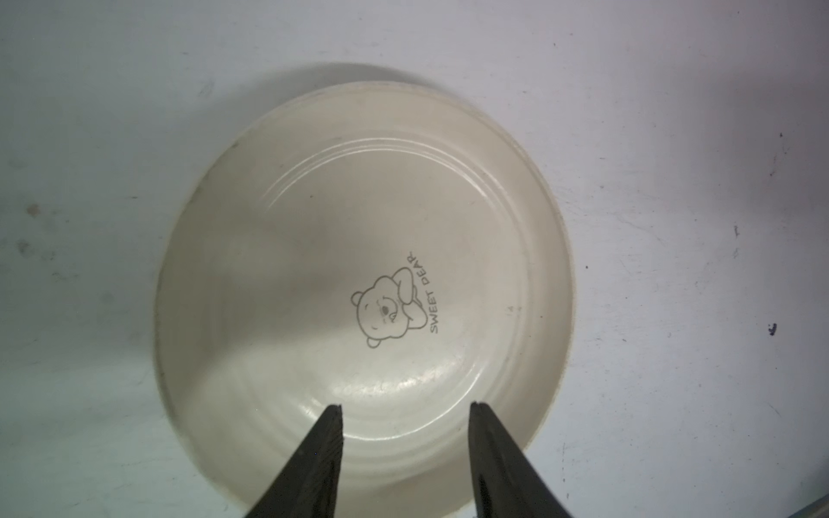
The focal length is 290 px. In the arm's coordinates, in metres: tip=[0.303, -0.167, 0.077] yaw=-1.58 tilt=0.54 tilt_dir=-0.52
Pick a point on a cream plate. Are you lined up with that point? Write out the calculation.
Cream plate: pixel (367, 279)
Where the gripper would land: (375, 354)
Error right in the image ≈ -0.004 m
Error up in the image ≈ 0.038 m
Image right, in the arm's axes = (cos(yaw), sin(yaw)) = (cos(-1.58), sin(-1.58)) = (-0.009, -1.000)
Image up, in the arm's axes = (-sin(yaw), cos(yaw)) = (1.000, -0.009)
Move = error right × image right + error up × image up = -0.004 × (-0.009, -1.000) + 0.038 × (1.000, -0.009) = (0.038, 0.004) m
Goal = tip + move = (0.303, -0.167) + (0.038, 0.004) = (0.341, -0.163) m
Length of the move = √(0.038² + 0.004²) = 0.038 m
Lined up (within 0.02 m)? 0.038 ≥ 0.02, so no
